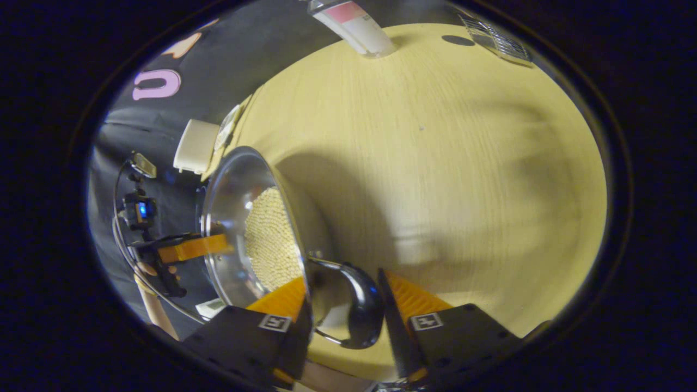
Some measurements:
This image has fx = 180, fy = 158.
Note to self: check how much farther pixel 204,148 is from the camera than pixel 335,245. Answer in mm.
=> 290
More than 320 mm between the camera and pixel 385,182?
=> No.
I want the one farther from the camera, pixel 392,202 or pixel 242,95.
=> pixel 242,95
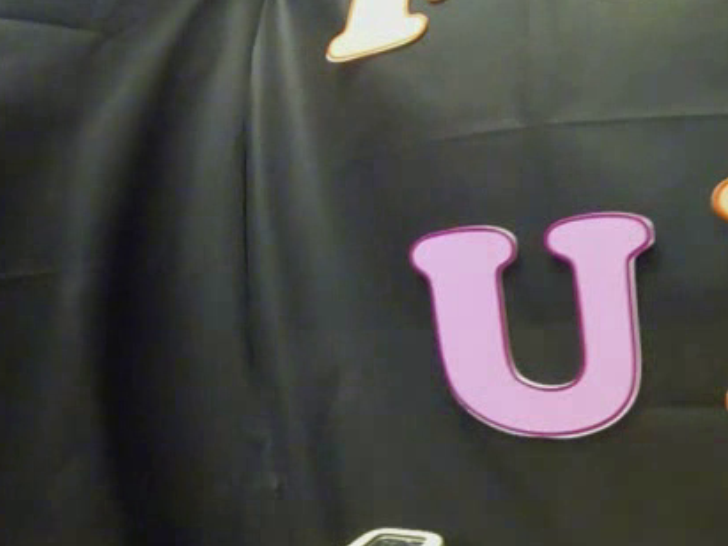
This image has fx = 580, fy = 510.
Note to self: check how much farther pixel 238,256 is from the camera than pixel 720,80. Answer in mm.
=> 417
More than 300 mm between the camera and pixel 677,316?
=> Yes.
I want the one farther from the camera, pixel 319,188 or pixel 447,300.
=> pixel 319,188
